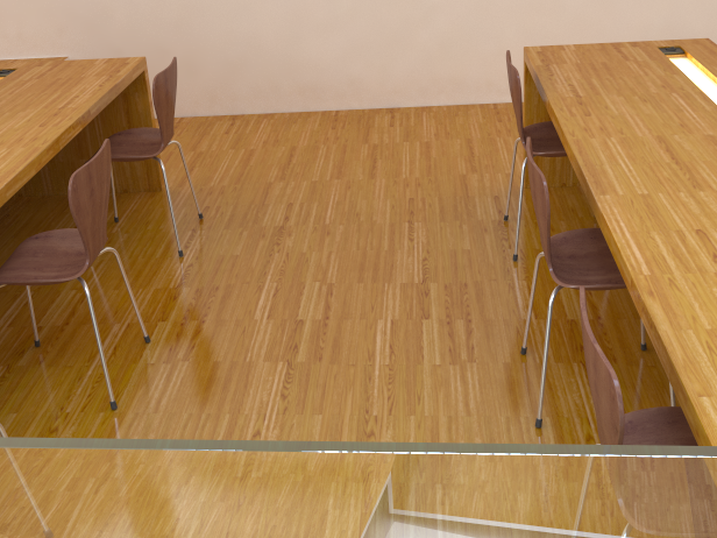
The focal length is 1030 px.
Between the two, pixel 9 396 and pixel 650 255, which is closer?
pixel 650 255

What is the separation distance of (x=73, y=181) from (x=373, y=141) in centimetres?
269

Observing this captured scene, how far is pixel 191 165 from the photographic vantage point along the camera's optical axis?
5.06 metres

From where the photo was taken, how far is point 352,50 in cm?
573

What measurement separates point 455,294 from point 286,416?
0.91 meters

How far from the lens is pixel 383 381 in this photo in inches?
119

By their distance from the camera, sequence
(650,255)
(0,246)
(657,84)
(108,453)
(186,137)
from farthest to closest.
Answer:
(186,137)
(0,246)
(657,84)
(650,255)
(108,453)

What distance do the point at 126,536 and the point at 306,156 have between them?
378 cm

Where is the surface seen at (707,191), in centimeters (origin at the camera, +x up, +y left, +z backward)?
(20, -88, -258)

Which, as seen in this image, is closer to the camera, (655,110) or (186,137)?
(655,110)

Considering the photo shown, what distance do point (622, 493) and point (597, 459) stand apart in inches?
2.3

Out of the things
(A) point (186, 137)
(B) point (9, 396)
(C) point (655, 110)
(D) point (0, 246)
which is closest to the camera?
(B) point (9, 396)

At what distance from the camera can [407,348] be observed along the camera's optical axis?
319cm

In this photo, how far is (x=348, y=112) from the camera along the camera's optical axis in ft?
19.0

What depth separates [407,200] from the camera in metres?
4.42

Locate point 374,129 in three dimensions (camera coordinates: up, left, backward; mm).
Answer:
(734, -83, -5450)

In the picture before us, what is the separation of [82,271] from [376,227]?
1.53 meters

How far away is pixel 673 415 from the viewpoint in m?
2.03

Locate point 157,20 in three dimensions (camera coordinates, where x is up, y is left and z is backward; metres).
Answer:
(1.37, 1.10, -5.72)

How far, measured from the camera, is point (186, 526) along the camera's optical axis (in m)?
1.40

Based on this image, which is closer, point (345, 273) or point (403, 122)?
point (345, 273)

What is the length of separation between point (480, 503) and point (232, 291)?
2429 mm

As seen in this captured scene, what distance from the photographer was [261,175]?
191 inches
